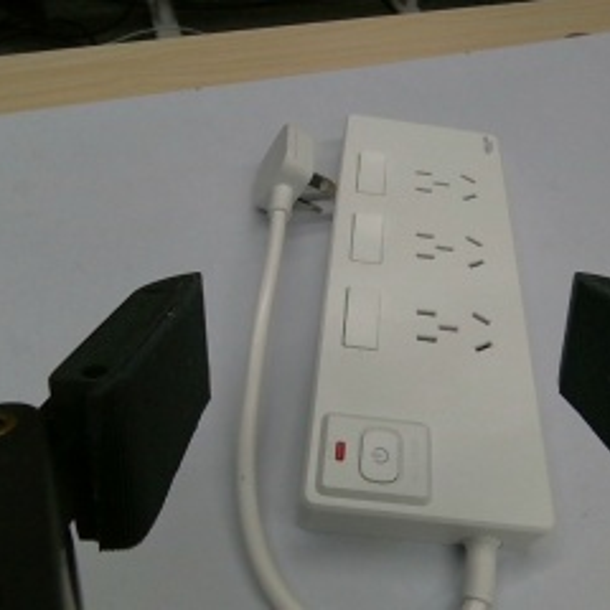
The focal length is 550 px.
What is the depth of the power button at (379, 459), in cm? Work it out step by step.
Physical size ≈ 1.8 cm
Edge pixels: (379, 430), (379, 481)
Size in pixels = 481 - 430 = 51 px
Depth = focal length · physical size / size in pixels = 550 · 1.8 / 51 = 19.4 cm
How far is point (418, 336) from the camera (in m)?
0.22
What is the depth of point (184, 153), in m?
0.31
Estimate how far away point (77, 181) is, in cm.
28.3
